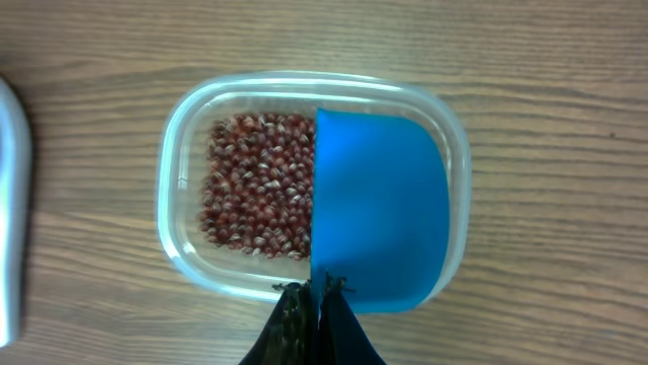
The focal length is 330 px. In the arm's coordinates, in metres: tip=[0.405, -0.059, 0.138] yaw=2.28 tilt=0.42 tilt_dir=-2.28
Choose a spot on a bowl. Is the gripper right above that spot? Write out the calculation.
Bowl: at (399, 101)
Where the gripper would land: (335, 227)
Gap right in the picture ≈ 0.034 m
Gap up in the picture ≈ 0.075 m
Picture right, in the arm's axes = (cos(yaw), sin(yaw)) = (cos(2.28), sin(2.28)) = (-0.651, 0.759)
Picture up, in the arm's axes = (-sin(yaw), cos(yaw)) = (-0.759, -0.651)
Move = gap right * picture right + gap up * picture up = 0.034 * (-0.651, 0.759) + 0.075 * (-0.759, -0.651) = (-0.079, -0.023) m
Target = tip + move = (0.405, -0.059) + (-0.079, -0.023) = (0.326, -0.082) m
Distance to move = sqrt((-0.079)^2 + (-0.023)^2) = 0.082 m
Lined up (within 0.02 m)? 0.082 >= 0.02, so no
